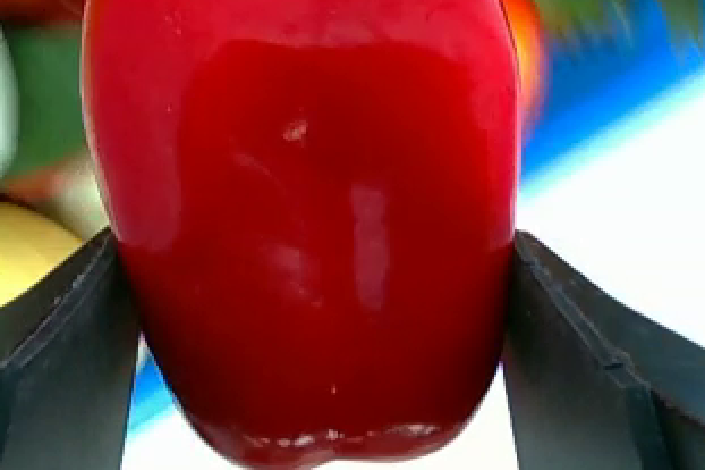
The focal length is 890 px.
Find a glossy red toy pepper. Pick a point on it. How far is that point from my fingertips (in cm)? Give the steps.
Where the fingertips would meet: pixel (327, 252), depth ≈ 14.9 cm
Glossy red toy pepper: pixel (304, 198), depth ≈ 11.1 cm
Ahead = object depth - fingertip depth = 11.1 - 14.9 = -3.8 cm
Right of the fingertips ≈ -0.2 cm
Down from the fingertips ≈ -1.2 cm
Straight-line distance = sqrt(ahead^2 + right^2 + down^2) = sqrt((-3.8)^2 + (-0.2)^2 + (-1.2)^2) = 4.0 cm
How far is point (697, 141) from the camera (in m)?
0.469
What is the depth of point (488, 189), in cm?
11.8
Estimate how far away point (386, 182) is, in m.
0.112
